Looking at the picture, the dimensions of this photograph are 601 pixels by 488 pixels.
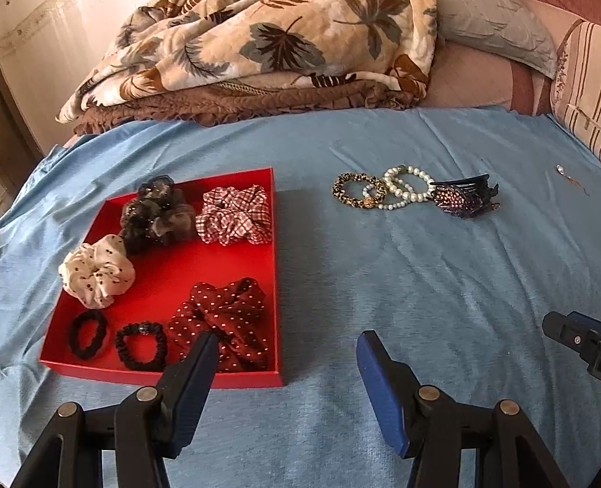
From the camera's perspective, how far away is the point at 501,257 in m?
0.257

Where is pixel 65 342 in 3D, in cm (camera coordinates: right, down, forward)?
(-24.0, 9.7, 21.0)

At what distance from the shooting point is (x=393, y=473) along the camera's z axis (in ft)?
0.462

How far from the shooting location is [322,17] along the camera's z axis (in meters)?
0.387

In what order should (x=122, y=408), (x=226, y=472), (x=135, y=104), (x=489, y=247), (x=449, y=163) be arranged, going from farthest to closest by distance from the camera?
(x=135, y=104)
(x=449, y=163)
(x=489, y=247)
(x=226, y=472)
(x=122, y=408)

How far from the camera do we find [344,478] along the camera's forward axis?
143 millimetres

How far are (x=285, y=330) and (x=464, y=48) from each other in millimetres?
657

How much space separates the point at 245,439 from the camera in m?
0.167

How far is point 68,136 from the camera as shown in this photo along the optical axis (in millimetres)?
818

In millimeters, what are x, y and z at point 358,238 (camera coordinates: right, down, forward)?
(60, -6, 292)

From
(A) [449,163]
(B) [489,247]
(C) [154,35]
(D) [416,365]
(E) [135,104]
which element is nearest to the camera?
(D) [416,365]

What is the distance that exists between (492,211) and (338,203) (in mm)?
198

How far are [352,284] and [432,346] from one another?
9.1 cm

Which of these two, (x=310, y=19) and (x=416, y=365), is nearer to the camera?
(x=416, y=365)

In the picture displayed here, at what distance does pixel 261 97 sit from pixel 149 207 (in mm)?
330

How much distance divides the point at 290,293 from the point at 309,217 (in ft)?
0.321

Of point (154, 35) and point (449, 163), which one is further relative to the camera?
point (154, 35)

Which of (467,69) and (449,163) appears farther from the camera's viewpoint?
(467,69)

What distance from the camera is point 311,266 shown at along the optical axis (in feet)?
0.895

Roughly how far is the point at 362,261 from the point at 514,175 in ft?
0.997

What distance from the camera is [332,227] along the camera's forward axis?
304 millimetres

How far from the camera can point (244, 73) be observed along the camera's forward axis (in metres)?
0.447

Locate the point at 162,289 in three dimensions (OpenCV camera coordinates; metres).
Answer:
(-0.136, 0.044, 0.260)
